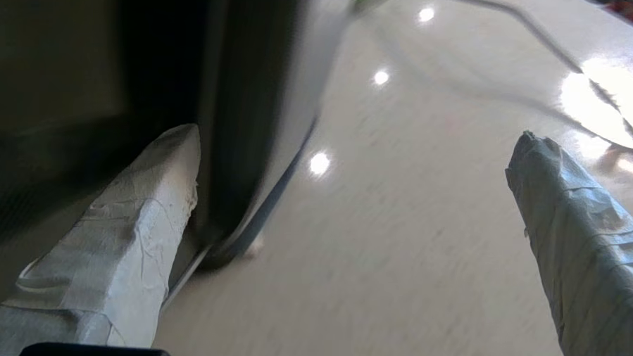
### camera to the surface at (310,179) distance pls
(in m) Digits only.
0.331

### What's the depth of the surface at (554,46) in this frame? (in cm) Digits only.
51.1

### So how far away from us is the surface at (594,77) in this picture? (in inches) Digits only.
19.7

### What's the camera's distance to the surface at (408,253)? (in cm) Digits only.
31.5

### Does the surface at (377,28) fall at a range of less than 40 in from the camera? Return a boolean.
true

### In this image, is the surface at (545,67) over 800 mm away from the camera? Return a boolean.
false

